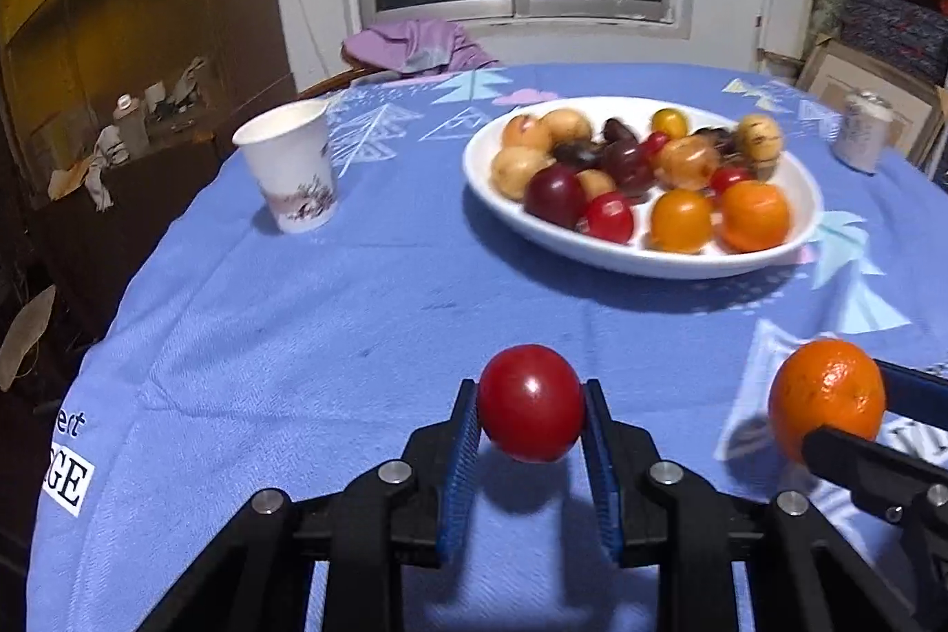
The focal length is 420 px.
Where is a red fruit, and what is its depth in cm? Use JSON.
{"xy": [529, 393], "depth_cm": 10.3}
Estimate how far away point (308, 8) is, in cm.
101.3
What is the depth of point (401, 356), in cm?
19.6
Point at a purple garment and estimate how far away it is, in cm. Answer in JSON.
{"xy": [422, 45], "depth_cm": 94.6}
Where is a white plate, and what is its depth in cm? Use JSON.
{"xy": [712, 262], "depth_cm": 18.6}
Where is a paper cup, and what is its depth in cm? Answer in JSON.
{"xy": [284, 144], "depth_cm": 22.9}
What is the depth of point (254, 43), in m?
0.885
